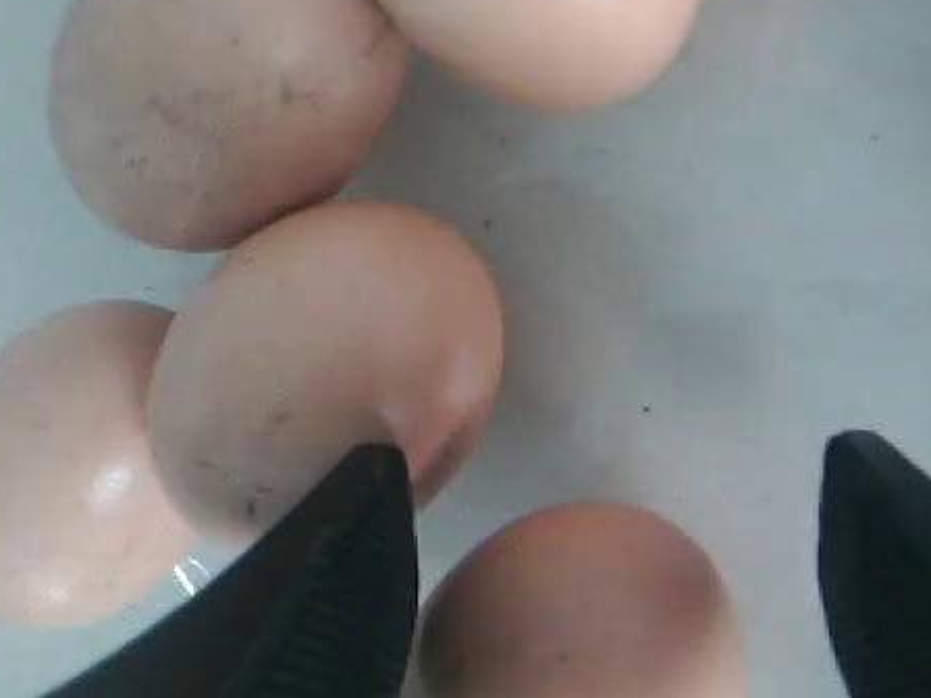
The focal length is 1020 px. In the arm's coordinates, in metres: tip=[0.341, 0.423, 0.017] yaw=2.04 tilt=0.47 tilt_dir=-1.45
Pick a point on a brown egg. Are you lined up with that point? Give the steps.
Brown egg: pixel (61, 528)
Spot straight below the gripper: (615, 516)
Gap right in the picture: about -0.081 m
Gap up in the picture: about -0.016 m
Picture right, in the arm's axes = (cos(yaw), sin(yaw)) = (cos(2.04), sin(2.04)) = (-0.452, 0.892)
Picture up, in the arm's axes = (-sin(yaw), cos(yaw)) = (-0.892, -0.452)
Move = gap right * picture right + gap up * picture up = -0.081 * (-0.452, 0.892) + (-0.016) * (-0.892, -0.452) = (0.051, -0.065) m
Goal = tip + move = (0.341, 0.423) + (0.051, -0.065) = (0.392, 0.358) m
Distance to move = sqrt(0.051^2 + (-0.065)^2) = 0.083 m
Lined up (within 0.02 m)? 0.083 >= 0.02, so no
